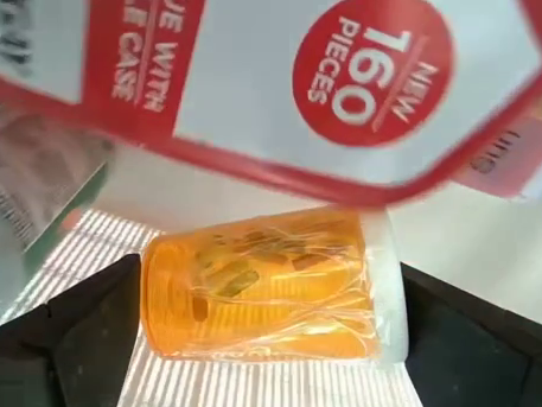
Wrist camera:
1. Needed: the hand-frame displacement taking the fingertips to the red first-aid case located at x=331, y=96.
right 0.9cm, up 5.1cm, back 1.9cm
